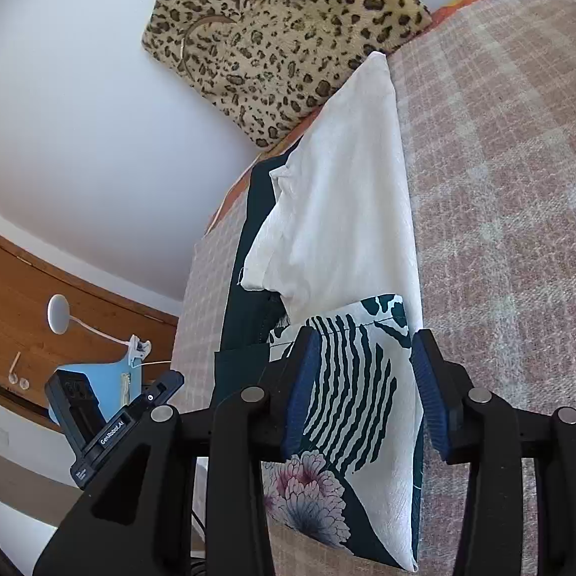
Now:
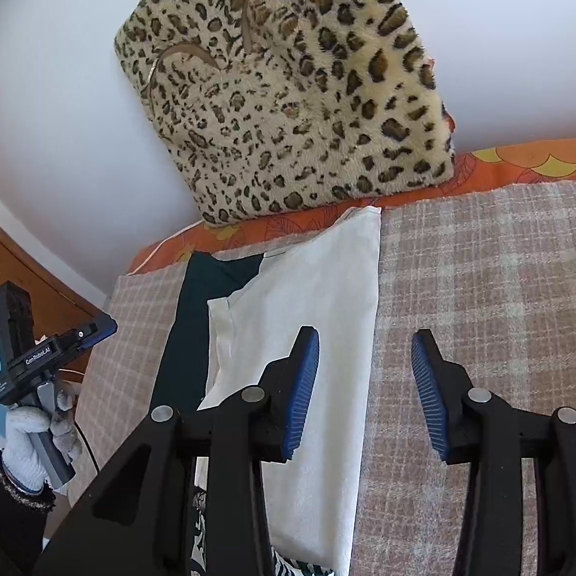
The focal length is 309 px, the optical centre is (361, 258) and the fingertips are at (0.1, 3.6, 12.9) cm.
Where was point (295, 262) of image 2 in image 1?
[328, 110]
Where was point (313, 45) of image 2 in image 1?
out of view
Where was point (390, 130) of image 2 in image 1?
[370, 4]
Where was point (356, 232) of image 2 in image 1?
[368, 67]
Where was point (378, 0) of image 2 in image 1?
out of view
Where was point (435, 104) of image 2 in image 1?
out of view
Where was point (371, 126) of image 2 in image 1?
[357, 7]
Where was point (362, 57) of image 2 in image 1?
out of view
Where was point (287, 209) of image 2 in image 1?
[321, 98]
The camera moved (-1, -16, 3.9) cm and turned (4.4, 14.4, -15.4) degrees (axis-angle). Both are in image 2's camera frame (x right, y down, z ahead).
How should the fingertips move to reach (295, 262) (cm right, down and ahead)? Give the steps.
Match in image 1: (328, 110)
Lens distortion: too large to triangulate
Estimated depth ≈ 26.7 cm
Right of the camera = (x − centre x) × depth ÷ focal length = (295 − 361) × 26.7 ÷ 309 = -5.7 cm
Down from the camera = (y − centre y) × depth ÷ focal length = (262 − 258) × 26.7 ÷ 309 = 0.3 cm
From the fingertips = (right, down, depth) − fingertips = (-5.7, 0.3, 26.7) − (0.1, 3.6, 12.9) = (-5.8, -3.3, 13.8) cm
Is that point where the fingertips would close? no
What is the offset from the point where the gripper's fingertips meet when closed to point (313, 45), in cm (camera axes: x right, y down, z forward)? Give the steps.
Match in image 1: out of view, so can't triangulate
Estimated depth ≈ 22.7 cm
Right of the camera ≈ -4.3 cm
Down from the camera ≈ -19.1 cm
From the fingertips = (right, down, depth) − fingertips = (-4.3, -19.1, 22.7) − (0.1, 3.6, 12.9) = (-4.4, -22.7, 9.8) cm
Is that point where the fingertips would close? no
